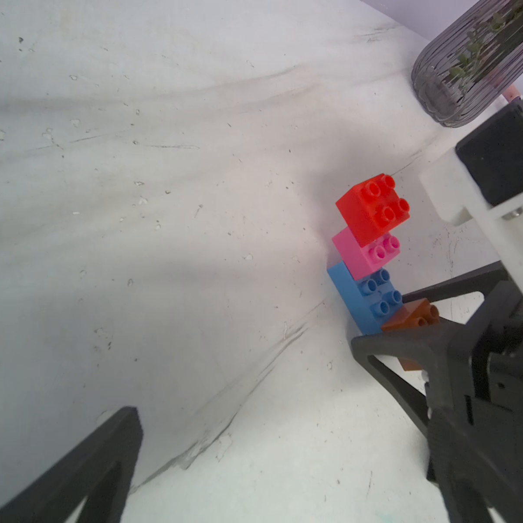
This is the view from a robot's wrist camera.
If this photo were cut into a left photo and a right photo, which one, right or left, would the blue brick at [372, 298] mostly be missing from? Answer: left
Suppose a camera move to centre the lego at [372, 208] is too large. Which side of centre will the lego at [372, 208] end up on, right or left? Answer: left
